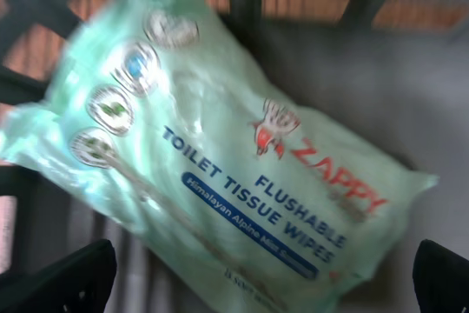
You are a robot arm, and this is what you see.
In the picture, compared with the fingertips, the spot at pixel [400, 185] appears higher.
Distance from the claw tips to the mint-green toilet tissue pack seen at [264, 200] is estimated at 0.024 m.
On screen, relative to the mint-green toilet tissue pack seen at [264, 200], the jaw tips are lower.
